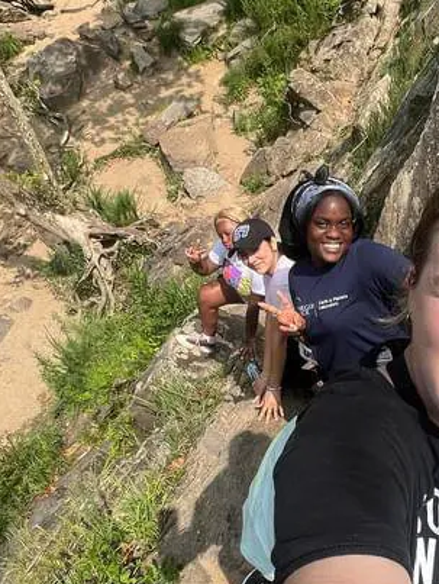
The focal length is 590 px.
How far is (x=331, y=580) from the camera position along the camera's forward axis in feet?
3.43

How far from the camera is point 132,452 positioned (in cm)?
454

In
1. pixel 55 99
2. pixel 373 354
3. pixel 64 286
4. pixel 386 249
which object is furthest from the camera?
pixel 55 99

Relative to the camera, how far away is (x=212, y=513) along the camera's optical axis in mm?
3314

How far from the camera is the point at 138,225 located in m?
8.50

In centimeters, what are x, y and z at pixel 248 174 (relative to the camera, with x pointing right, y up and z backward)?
(46, 157, -815)

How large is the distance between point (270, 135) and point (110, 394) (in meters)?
4.36

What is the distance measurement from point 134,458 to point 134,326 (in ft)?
8.52

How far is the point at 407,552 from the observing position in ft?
3.60

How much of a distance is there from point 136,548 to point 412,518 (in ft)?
8.46

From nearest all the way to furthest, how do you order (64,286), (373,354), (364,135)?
(373,354) < (364,135) < (64,286)

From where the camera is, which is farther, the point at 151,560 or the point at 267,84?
the point at 267,84

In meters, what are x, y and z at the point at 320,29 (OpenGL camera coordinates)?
(1.50, 3.68, -8.38)

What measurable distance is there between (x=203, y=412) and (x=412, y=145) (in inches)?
96.1

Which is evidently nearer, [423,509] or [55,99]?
[423,509]

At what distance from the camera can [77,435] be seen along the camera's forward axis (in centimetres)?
612

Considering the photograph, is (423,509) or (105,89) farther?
(105,89)

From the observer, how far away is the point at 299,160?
7451 mm

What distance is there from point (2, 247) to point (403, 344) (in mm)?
9192

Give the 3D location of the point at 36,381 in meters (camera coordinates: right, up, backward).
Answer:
(-2.17, -1.15, -7.86)

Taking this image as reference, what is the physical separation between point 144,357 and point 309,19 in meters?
5.42

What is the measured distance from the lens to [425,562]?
3.93 feet

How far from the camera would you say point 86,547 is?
11.9 feet
